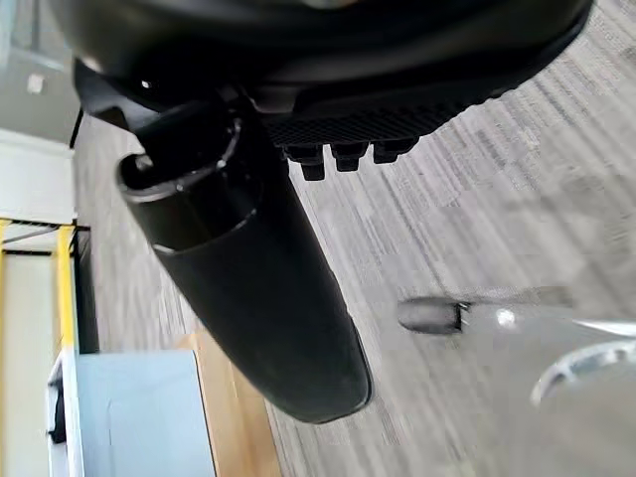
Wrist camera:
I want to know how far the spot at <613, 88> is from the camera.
Approximately 449 millimetres.
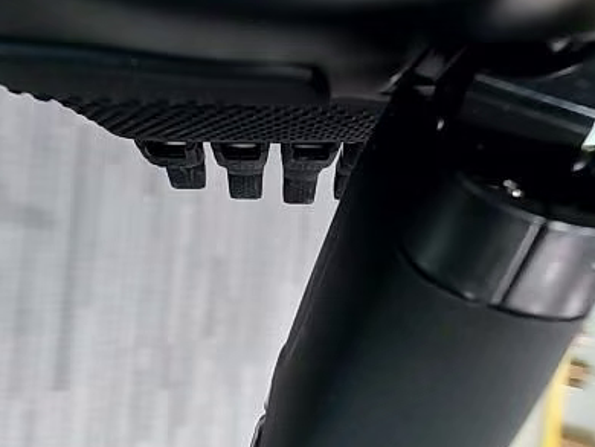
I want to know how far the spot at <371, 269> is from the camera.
Approximately 75 millimetres.
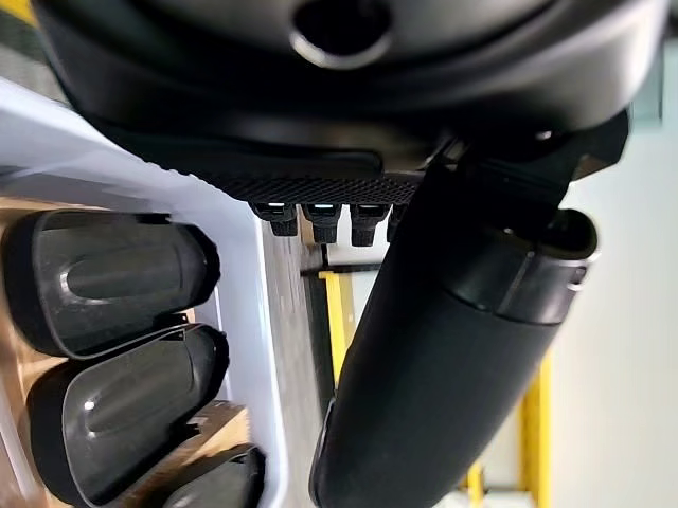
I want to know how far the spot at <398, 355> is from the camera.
Approximately 82 millimetres.
